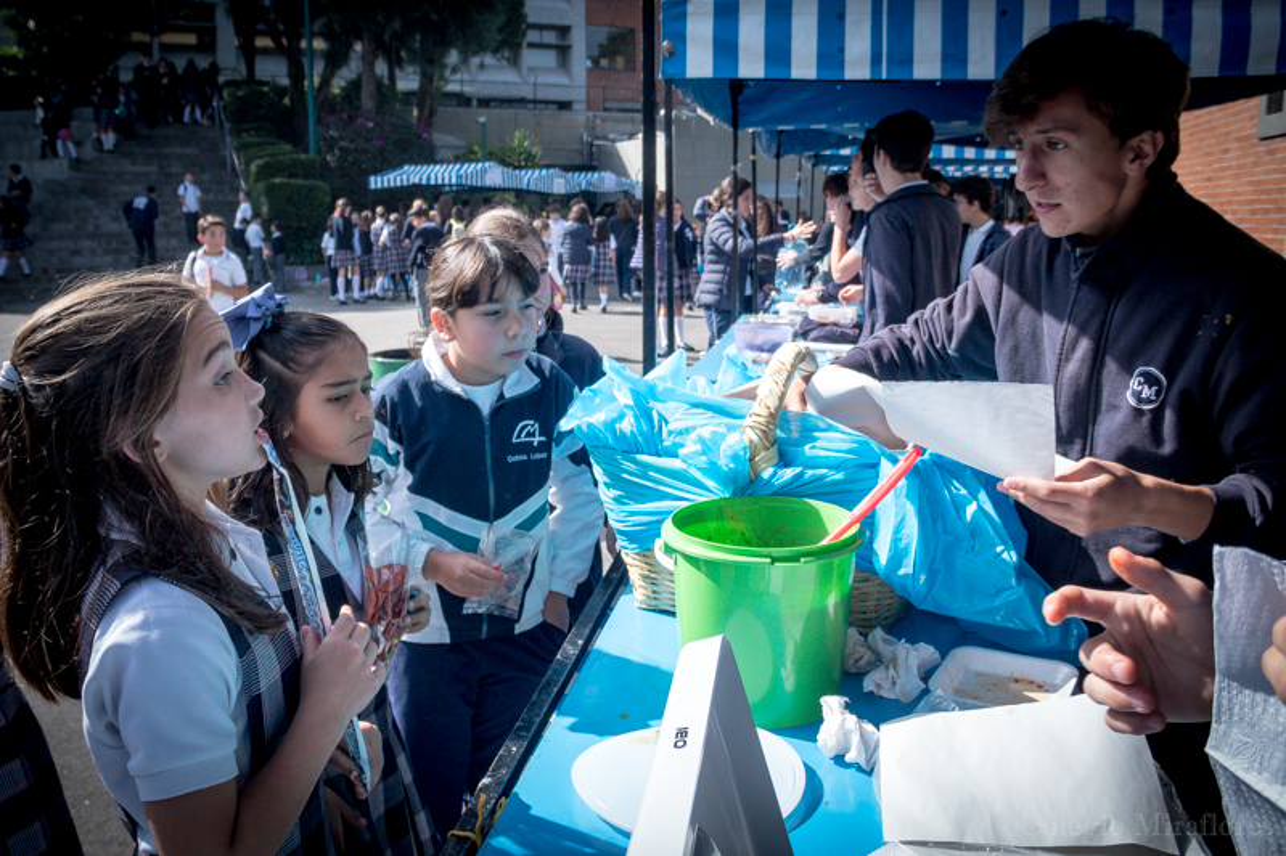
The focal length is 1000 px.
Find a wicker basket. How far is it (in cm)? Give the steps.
Pixel: (764, 458)
Endpoints: (777, 349), (851, 625)
Apparent size = sqrt((851 - 777)**2 + (625 - 349)**2) = 286 px
Physical size ~ 39.2 cm
Distance = focal length * physical size / apparent size = 1000 * 39.2 / 286 = 137.1 cm
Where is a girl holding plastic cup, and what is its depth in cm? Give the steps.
Pixel: (331, 527)
Endpoints: (269, 286), (399, 850)
Apparent size = sqrt((399 - 269)**2 + (850 - 286)**2) = 579 px
Physical size ~ 76.3 cm
Distance = focal length * physical size / apparent size = 1000 * 76.3 / 579 = 131.8 cm
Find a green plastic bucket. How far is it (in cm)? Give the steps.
Pixel: (767, 595)
Endpoints: (725, 500), (820, 717)
Apparent size = sqrt((820 - 725)**2 + (717 - 500)**2) = 237 px
Physical size ~ 26.2 cm
Distance = focal length * physical size / apparent size = 1000 * 26.2 / 237 = 110.5 cm
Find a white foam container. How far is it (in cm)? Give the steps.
Pixel: (997, 676)
Endpoints: (929, 678), (1076, 675)
Apparent size = sqrt((1076 - 929)**2 + (678 - 675)**2) = 147 px
Physical size ~ 17.6 cm
Distance = focal length * physical size / apparent size = 1000 * 17.6 / 147 = 119.7 cm
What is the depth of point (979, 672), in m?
1.204
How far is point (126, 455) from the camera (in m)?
0.954
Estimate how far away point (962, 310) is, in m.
1.429
